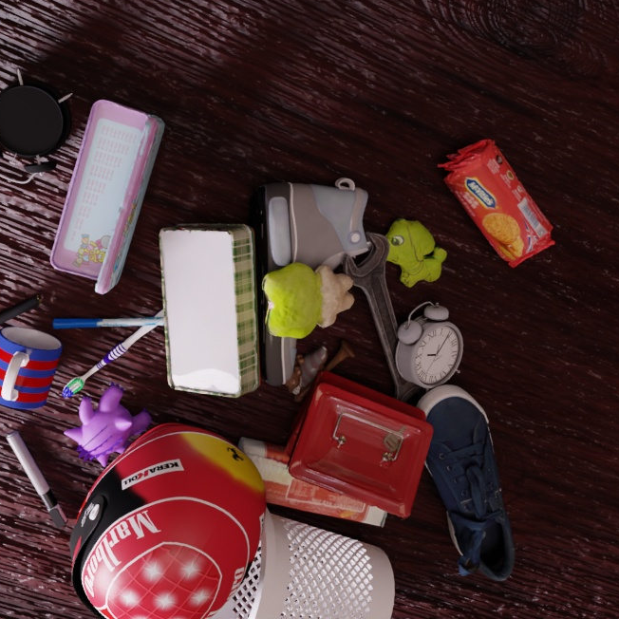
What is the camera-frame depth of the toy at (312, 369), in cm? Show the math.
Opposite edges: (287, 388), (346, 340)
Real size across the view ≈ 9.8 cm
Size in pixels = √((346 − 287)² + (388 − 340)²) = 76 px
Focal length ≈ 870 px
Distance = focal length × real size ÷ size in pixels = 870 × 9.8 ÷ 76 = 112.2 cm
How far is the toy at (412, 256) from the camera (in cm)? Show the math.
Opposite edges: (412, 220), (412, 287)
Real size across the view ≈ 8.5 cm
Size in pixels = 287 − 220 = 67 px
Distance = focal length × real size ÷ size in pixels = 870 × 8.5 ÷ 67 = 110.4 cm
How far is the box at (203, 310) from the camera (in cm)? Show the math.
Opposite edges: (205, 225), (215, 395)
Real size across the view ≈ 20.6 cm
Size in pixels = √((215 − 205)² + (395 − 225)²) = 170 px
Distance = focal length × real size ÷ size in pixels = 870 × 20.6 ÷ 170 = 105.4 cm
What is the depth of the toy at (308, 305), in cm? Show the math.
Opposite edges: (267, 300), (354, 300)
Real size across the view ≈ 10.2 cm
Size in pixels = 354 − 267 = 87 px
Distance = focal length × real size ÷ size in pixels = 870 × 10.2 ÷ 87 = 102.0 cm
